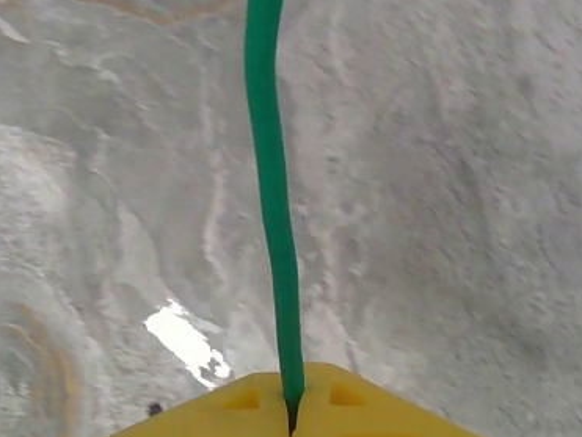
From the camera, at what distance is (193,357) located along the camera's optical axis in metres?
0.146

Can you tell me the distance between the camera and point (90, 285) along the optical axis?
0.493ft

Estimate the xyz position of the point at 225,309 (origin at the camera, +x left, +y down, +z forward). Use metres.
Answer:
(0.015, 0.021, 0.144)

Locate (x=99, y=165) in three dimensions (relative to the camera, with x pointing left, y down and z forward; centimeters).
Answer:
(4.6, -1.3, 14.7)

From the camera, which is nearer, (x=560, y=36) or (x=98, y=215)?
(x=560, y=36)

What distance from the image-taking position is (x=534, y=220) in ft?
0.421

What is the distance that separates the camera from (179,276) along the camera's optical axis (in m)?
0.145

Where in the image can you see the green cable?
(270, 111)

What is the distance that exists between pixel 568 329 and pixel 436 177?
4.1 cm

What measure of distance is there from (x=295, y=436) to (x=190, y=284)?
7.8 centimetres

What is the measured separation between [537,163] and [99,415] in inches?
4.62

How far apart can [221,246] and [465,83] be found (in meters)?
0.065

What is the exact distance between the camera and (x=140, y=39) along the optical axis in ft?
0.466

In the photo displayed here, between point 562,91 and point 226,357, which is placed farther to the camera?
point 226,357

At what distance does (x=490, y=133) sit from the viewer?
128 millimetres

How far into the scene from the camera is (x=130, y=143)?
0.475ft

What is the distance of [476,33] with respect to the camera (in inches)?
5.00
